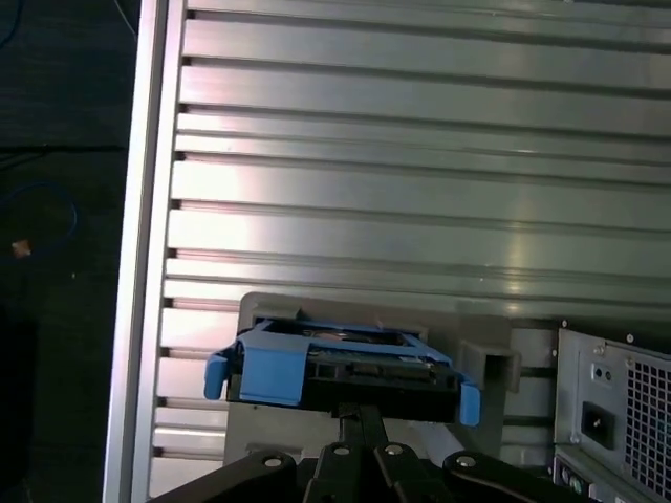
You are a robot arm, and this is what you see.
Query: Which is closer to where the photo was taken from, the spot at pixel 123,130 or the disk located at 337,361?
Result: disk located at 337,361
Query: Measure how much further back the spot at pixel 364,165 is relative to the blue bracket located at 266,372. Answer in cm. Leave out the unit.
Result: 16.4
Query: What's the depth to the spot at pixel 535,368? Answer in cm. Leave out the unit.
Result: 33.8
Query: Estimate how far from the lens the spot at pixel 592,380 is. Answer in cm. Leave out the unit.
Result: 30.5
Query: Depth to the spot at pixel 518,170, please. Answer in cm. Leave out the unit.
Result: 34.2
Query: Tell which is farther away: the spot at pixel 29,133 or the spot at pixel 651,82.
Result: spot at pixel 29,133
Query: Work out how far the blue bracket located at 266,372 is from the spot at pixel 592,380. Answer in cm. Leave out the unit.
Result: 25.9
